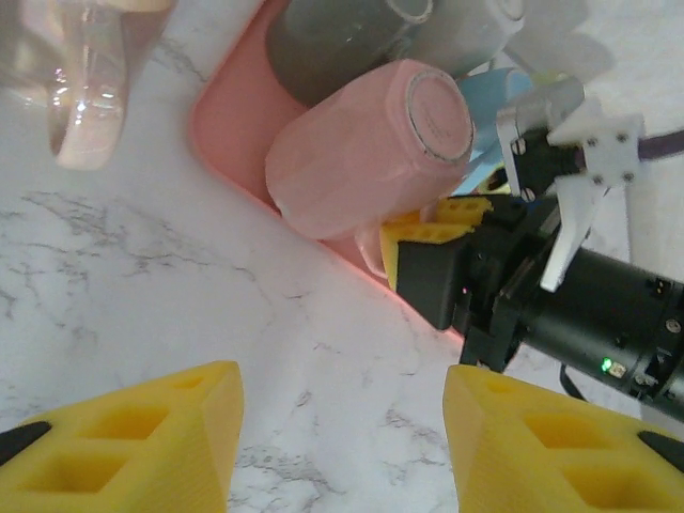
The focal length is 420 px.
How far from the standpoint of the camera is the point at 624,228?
0.721m

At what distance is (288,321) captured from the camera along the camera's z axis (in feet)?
0.958

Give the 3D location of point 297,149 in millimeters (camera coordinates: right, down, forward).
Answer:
(-25, -61, 241)

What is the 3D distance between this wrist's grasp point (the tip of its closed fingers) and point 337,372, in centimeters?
22.4

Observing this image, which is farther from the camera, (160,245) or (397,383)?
(397,383)

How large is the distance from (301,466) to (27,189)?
0.234 meters

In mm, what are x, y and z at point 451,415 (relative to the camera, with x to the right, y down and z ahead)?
(24, 35, 91)

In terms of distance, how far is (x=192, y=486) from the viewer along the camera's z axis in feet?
0.221

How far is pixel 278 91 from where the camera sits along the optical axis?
30.7cm

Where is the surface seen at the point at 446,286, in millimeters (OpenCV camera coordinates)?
(53, 16, 210)

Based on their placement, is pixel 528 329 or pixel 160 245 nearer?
pixel 528 329

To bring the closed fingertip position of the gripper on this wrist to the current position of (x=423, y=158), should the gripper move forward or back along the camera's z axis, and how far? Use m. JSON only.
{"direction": "forward", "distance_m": 0.098}

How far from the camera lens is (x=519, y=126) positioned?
162mm

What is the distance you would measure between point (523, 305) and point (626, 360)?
0.050 meters

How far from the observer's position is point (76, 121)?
15.4 centimetres

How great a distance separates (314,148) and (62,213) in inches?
5.42

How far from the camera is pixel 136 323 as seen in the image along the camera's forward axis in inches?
9.18

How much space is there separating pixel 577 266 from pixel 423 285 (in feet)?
0.238

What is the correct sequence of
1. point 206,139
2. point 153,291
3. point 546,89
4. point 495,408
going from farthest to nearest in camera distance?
point 206,139, point 153,291, point 546,89, point 495,408

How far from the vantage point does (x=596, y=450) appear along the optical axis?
0.060 metres

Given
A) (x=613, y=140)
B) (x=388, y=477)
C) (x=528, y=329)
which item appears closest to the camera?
(x=613, y=140)

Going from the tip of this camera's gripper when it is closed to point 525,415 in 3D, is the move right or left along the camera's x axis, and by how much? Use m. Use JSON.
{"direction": "right", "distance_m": 0.030}

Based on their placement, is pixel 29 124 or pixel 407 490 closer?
pixel 29 124

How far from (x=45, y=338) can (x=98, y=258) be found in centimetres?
4.7

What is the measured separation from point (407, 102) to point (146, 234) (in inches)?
6.43

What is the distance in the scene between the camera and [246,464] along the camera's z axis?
10.26 inches

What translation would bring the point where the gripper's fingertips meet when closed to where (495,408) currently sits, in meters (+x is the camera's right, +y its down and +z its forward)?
(0.025, -0.004, -0.025)
